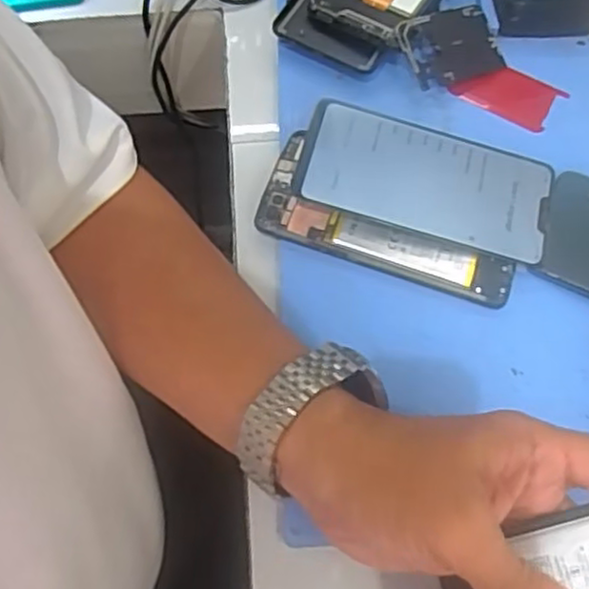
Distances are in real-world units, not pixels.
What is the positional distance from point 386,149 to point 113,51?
0.760 ft

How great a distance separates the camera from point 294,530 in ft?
1.15

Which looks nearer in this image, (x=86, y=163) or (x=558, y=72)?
(x=86, y=163)

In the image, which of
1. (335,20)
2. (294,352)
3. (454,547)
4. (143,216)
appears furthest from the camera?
(335,20)

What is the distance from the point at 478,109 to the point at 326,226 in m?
0.13

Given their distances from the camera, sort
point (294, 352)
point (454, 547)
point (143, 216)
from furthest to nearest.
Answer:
point (143, 216), point (294, 352), point (454, 547)

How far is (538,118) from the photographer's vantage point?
421 millimetres

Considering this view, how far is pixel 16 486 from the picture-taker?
0.937ft

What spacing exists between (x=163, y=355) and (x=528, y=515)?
0.18 meters

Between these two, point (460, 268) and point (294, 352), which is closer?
point (294, 352)

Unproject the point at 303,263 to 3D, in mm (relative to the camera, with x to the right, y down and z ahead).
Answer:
(7, -19, 393)

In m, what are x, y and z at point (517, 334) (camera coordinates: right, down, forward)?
(0.125, 0.021, 0.376)

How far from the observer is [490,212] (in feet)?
1.26

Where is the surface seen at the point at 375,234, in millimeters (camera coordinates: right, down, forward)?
(48, -36, 391)

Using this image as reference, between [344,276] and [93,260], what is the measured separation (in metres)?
0.13

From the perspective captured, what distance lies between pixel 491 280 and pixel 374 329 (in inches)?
2.83

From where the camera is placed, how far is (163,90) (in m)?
0.54

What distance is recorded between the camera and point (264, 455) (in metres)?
0.31

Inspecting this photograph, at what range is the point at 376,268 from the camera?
0.39 metres

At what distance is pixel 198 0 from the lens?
463mm

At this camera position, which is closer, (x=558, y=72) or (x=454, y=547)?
(x=454, y=547)

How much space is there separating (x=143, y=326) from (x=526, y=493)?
0.616 feet

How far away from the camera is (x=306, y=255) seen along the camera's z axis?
0.39m
